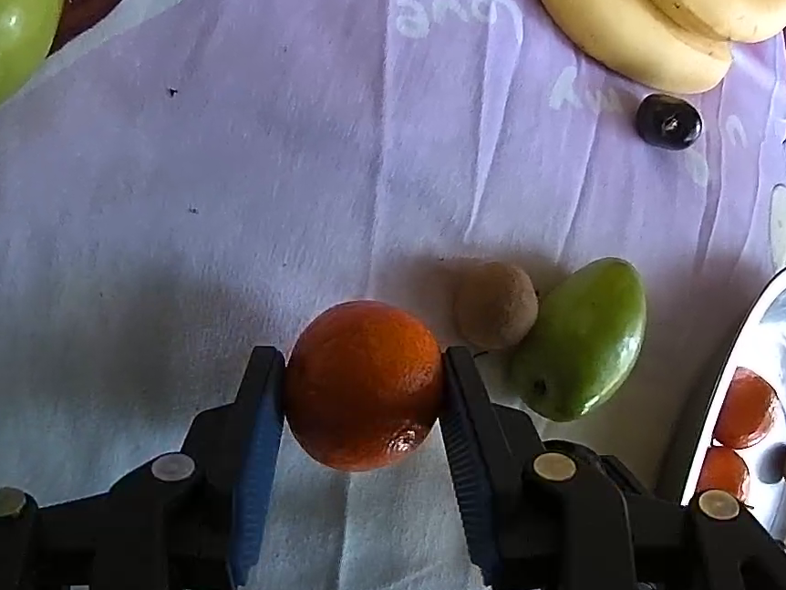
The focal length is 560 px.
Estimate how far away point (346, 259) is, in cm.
14.7
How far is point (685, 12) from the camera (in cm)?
17.4
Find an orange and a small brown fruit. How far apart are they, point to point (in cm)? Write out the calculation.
Orange: pixel (366, 381), depth ~ 10.2 cm
Small brown fruit: pixel (497, 303), depth ~ 14.6 cm
Difference across the image ~ 3.7 cm
Depth difference = 14.6 - 10.2 = 4.4 cm
Straight-line distance = sqrt(difference across the image**2 + depth difference**2) = sqrt(3.7**2 + 4.4**2) = 5.7 cm
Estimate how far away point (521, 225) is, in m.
0.171
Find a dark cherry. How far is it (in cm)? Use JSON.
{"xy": [669, 122], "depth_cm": 19.2}
